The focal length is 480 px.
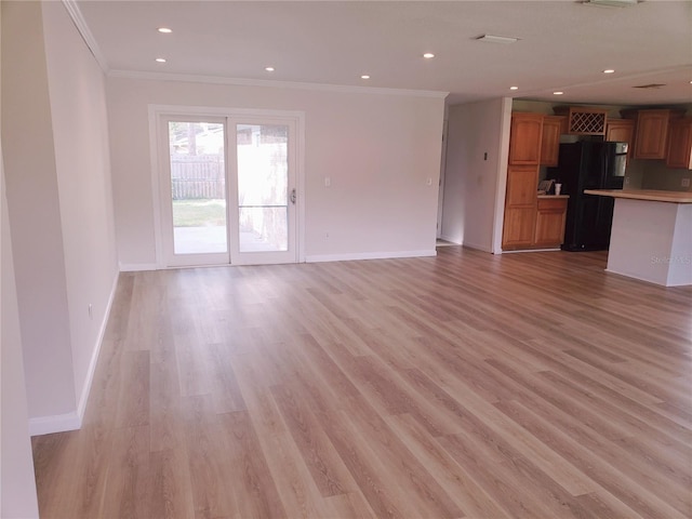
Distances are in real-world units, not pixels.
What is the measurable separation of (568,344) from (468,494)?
7.56 feet

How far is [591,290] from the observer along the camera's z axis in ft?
19.1

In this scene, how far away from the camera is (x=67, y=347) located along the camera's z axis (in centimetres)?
261

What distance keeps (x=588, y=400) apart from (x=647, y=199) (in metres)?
4.10

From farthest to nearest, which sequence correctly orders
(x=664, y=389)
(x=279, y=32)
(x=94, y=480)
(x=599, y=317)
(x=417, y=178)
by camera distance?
(x=417, y=178)
(x=599, y=317)
(x=279, y=32)
(x=664, y=389)
(x=94, y=480)

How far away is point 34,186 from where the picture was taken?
94.9 inches

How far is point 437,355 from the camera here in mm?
3785

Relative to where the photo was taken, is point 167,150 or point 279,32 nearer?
point 279,32

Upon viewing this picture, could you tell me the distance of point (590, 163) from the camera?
27.2 ft

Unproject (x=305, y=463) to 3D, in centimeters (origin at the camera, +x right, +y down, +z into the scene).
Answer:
(-20, 102, 241)

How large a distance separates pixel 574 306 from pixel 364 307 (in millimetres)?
2255

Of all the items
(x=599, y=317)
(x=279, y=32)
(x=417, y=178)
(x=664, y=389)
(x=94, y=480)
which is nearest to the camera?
(x=94, y=480)

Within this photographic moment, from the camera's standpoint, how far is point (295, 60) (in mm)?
5059

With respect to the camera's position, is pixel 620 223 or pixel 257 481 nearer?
pixel 257 481

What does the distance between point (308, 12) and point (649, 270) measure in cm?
539

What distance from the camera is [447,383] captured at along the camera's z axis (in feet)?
10.8

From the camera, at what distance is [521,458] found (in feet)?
8.08

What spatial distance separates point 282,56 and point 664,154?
24.5 ft

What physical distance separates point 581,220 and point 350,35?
20.1 feet

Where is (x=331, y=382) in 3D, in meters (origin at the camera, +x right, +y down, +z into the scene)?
(-0.10, 0.84, 3.29)

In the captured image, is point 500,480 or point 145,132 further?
point 145,132

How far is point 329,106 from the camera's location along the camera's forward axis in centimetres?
684

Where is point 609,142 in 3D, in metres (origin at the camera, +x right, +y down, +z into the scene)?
(4.57, -2.04, 8.36)
